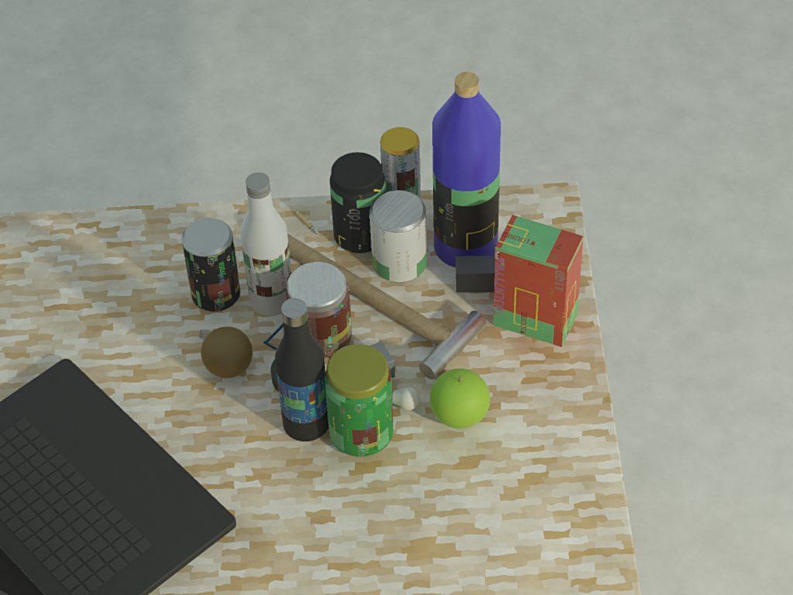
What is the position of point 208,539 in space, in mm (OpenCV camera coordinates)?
(-226, 292, 2261)

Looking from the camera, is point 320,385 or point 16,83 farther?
point 16,83

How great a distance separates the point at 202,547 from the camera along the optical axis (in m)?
2.256

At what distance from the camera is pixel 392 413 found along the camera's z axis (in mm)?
2327

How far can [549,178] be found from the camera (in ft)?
11.473

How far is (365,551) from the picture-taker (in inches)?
88.97

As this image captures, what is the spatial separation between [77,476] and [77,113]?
1.451 m

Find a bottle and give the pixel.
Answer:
(264, 249)

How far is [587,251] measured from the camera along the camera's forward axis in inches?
100.48

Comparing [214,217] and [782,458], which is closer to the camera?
[214,217]

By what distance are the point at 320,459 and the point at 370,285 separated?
0.882ft

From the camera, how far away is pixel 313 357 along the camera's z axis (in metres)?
2.253

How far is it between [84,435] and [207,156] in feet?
4.164

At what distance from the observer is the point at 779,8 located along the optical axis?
148.65 inches

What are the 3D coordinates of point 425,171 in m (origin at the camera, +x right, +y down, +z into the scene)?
(0.054, -0.236, 3.516)

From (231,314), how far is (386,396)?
0.319 meters

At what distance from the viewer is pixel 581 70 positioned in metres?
3.678

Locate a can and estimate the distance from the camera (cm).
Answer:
(401,159), 250.2 cm

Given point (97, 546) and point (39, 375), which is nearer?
point (97, 546)
